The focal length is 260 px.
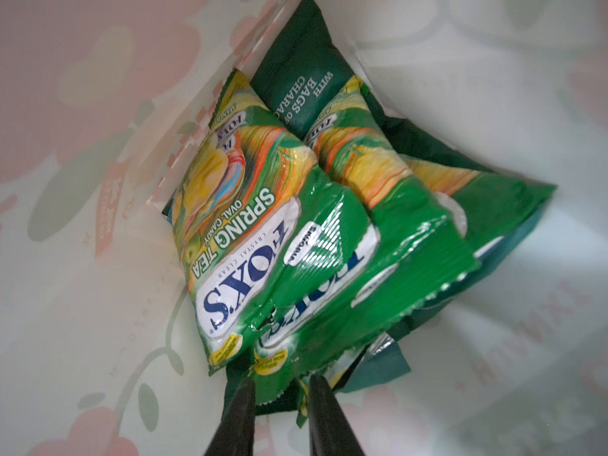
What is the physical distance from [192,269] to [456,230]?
14.4 cm

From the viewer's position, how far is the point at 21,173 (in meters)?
0.092

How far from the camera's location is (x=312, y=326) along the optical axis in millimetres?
119

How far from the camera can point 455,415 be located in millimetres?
115

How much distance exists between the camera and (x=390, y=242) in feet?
0.321

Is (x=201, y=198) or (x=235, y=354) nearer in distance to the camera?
(x=235, y=354)

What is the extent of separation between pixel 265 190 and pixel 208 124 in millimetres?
101

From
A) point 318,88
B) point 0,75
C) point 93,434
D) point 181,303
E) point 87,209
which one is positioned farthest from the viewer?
point 318,88

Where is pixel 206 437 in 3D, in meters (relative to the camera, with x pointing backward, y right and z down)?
(-0.131, -0.054, 0.109)

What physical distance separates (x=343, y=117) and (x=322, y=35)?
76 mm

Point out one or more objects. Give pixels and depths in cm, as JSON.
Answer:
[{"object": "dark green crisp bag", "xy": [297, 67], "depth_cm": 19.2}]

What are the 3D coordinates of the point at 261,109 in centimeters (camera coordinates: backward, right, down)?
(-17.7, -3.0, -7.4)

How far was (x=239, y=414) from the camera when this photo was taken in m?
0.067

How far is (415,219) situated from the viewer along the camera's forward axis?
94 mm

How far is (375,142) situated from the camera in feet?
0.418

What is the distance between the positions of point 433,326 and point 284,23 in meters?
0.203

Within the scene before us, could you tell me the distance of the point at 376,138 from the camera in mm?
131

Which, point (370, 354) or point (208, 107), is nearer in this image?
point (370, 354)
